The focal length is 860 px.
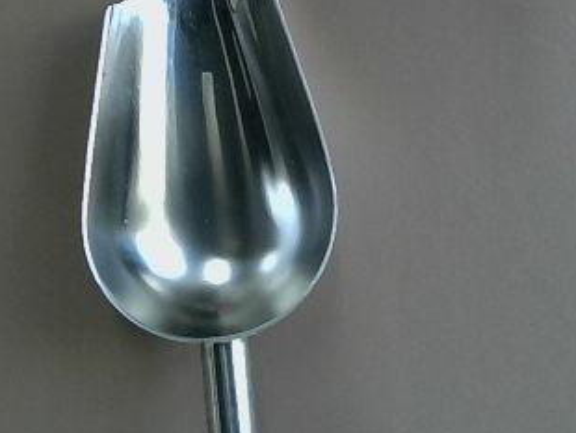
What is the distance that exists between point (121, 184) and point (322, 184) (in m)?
0.077

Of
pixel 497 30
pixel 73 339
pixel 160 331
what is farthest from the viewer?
pixel 73 339

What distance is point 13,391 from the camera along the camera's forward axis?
14.72 inches

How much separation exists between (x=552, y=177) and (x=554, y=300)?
0.159ft

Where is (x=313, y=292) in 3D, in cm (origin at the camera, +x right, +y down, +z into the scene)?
(1.0, 3.1, 35.7)

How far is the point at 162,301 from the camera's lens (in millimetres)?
322

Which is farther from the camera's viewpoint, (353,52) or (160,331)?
(353,52)

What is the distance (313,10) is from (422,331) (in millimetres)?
138

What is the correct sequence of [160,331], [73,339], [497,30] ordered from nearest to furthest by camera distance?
[160,331]
[497,30]
[73,339]

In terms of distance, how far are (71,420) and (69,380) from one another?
0.017 m

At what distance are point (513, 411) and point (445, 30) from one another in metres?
0.154

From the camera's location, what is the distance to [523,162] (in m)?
0.343

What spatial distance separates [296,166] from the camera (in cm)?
32.4

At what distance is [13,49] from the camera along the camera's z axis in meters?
0.363

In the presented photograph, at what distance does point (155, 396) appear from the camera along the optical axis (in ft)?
1.205

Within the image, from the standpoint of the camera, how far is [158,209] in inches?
12.98

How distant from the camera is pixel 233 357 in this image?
33.2 centimetres

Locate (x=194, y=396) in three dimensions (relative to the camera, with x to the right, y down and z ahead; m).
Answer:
(-0.039, 0.075, 0.365)

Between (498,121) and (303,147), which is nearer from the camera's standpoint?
(303,147)

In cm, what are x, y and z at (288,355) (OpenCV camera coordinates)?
(0.0, 5.7, 36.0)

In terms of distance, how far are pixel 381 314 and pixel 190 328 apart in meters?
0.083

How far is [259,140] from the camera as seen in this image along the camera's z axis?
1.078 ft
